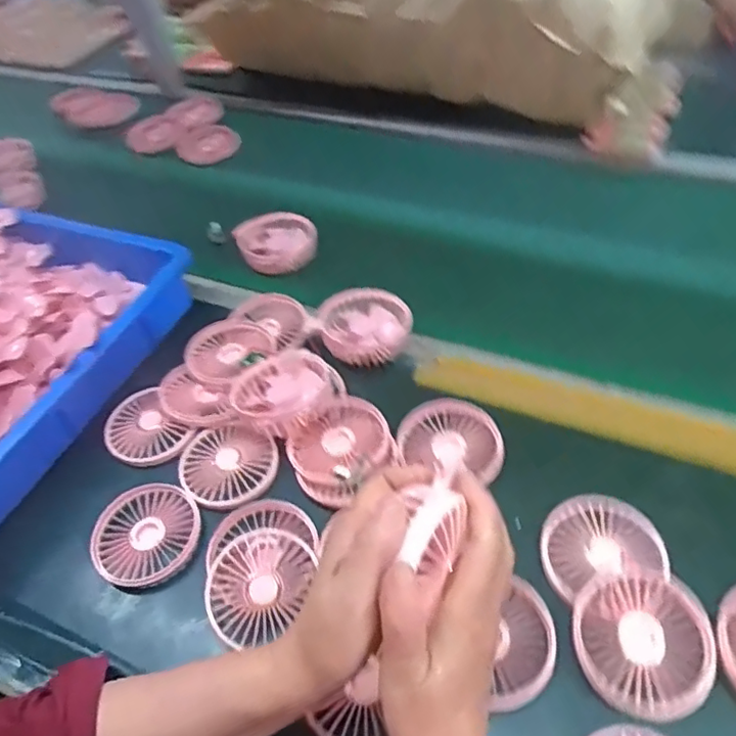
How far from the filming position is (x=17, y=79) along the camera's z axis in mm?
1407

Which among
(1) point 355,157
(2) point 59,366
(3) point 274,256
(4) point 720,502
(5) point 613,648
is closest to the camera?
(5) point 613,648

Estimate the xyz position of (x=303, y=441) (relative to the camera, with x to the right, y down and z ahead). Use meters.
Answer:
(-0.058, 0.066, 0.537)

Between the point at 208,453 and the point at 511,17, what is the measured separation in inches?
26.64

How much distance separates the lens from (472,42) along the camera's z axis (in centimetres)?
83.9

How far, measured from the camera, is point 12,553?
20.02 inches

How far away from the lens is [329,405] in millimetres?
552

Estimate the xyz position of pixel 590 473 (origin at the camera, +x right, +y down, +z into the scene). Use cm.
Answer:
(19.5, 9.3, 52.9)

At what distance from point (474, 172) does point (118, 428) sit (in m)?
0.785

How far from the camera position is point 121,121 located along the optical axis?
107.4 centimetres

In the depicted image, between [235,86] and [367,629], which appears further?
[235,86]

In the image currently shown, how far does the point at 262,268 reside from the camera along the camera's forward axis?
0.715m

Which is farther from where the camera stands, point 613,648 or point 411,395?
point 411,395

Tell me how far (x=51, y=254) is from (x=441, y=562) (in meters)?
0.630

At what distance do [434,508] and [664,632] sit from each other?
205 mm

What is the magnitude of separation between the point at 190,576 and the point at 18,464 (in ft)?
0.600

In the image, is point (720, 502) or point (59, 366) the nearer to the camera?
point (720, 502)

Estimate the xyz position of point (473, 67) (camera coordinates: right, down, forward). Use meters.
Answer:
(0.150, -0.426, 0.864)

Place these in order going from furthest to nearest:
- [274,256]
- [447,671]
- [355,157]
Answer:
[355,157] > [274,256] > [447,671]

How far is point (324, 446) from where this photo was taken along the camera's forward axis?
0.528 m

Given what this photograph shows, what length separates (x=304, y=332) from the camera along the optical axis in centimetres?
60.7

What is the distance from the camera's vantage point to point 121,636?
1.535ft

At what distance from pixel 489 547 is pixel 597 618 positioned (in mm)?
148
